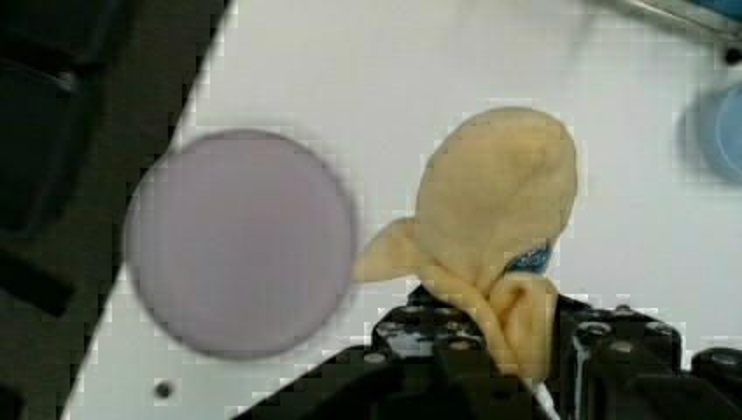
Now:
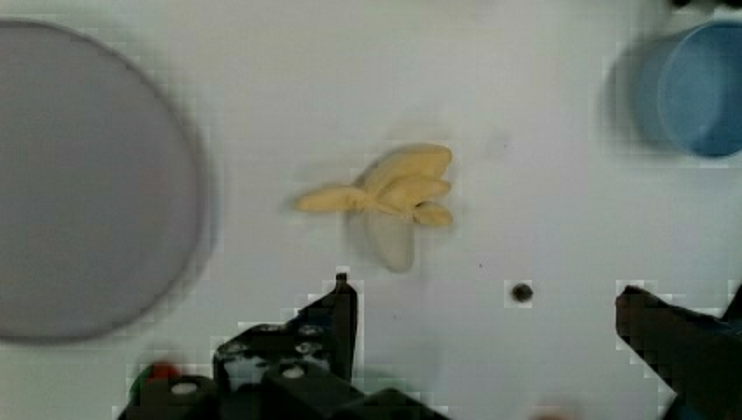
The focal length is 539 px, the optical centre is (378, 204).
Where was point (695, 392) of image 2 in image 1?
on the gripper
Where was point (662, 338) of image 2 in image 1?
on the gripper
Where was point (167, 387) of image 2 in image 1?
on the gripper
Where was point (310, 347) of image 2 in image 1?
on the gripper
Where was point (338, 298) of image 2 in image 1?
on the gripper
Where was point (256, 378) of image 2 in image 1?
on the gripper
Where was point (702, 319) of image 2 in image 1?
on the gripper
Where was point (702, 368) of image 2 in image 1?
on the gripper
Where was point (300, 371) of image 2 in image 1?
on the gripper
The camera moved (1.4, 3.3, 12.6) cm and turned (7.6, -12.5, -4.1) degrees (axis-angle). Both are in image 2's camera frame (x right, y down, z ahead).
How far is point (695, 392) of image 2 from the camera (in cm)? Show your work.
Match in image 1: it moves with the camera, so can't triangulate
Depth by eye ≈ 13.3 cm
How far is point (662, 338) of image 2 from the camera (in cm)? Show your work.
Match in image 1: it moves with the camera, so can't triangulate
Depth by eye ≈ 14.4 cm
